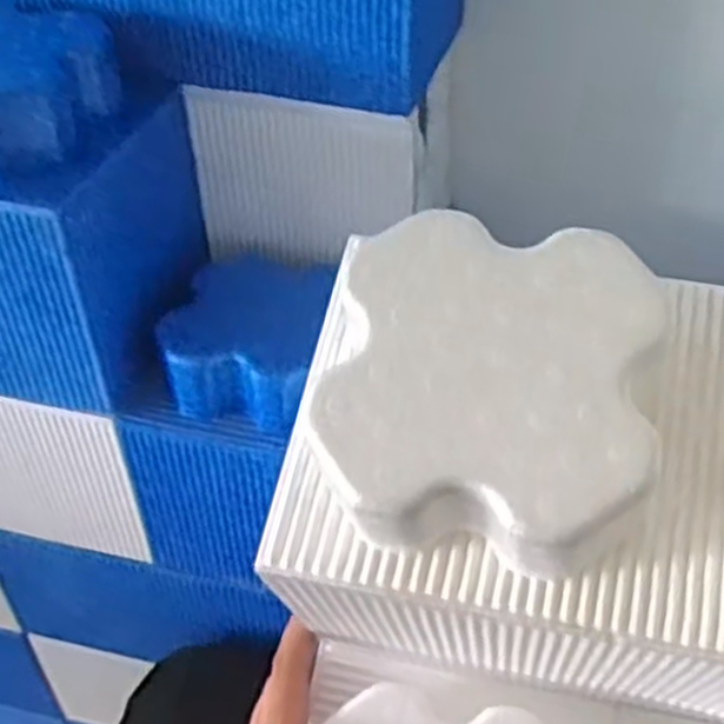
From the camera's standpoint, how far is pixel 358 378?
317mm

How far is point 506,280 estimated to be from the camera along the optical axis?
328mm

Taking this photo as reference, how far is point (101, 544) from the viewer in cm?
69.7

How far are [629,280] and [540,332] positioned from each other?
37mm

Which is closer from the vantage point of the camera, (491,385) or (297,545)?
(491,385)

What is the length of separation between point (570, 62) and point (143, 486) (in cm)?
43.6

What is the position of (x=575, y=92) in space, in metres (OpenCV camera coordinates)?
(0.164, -0.206, 0.703)

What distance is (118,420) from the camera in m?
0.610

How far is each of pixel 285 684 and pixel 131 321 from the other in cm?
26.3

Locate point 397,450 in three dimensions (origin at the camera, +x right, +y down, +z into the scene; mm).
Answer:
(12, 29, 301)

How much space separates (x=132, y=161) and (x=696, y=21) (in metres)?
0.402

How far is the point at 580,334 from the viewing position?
31.4cm

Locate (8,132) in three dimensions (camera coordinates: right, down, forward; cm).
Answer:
(-18.5, -12.1, 51.4)

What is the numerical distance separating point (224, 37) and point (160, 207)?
4.49 inches

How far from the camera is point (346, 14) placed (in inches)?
21.48

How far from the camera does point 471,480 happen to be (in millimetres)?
295

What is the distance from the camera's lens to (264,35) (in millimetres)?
573

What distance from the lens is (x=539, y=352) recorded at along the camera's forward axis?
1.028 feet

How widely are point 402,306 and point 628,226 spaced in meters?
0.479
